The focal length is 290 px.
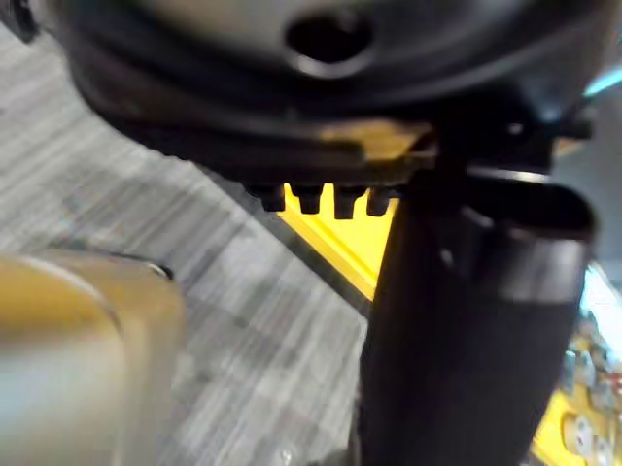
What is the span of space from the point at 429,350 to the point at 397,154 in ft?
0.153

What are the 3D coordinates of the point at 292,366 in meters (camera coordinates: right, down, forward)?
(-0.075, 0.260, 0.652)

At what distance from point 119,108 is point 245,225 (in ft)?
1.958

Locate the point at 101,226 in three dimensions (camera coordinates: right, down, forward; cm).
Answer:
(-39.5, -4.2, 51.2)

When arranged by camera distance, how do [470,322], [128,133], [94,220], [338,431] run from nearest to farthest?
1. [470,322]
2. [128,133]
3. [94,220]
4. [338,431]

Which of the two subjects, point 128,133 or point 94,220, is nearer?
point 128,133

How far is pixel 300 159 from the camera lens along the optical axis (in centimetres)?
8.2

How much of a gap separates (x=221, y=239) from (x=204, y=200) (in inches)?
3.45

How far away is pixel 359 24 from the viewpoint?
0.050 metres

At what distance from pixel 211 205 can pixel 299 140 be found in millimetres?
591

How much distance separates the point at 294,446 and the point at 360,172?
70.8cm

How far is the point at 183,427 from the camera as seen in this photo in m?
0.525

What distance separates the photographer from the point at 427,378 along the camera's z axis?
0.054 meters

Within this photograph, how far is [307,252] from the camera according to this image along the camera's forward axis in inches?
28.04

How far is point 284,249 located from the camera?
0.684 m

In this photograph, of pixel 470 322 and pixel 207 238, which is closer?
pixel 470 322

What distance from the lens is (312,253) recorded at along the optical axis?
72.0 centimetres

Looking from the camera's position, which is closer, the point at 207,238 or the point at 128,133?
the point at 128,133

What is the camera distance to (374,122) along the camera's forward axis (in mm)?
65

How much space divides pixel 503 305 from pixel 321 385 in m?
0.711

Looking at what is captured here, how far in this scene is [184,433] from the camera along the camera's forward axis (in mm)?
524

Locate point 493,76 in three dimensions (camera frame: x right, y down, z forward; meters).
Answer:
(0.028, -0.029, 0.048)

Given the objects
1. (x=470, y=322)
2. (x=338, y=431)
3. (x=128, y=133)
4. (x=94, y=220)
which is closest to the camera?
(x=470, y=322)
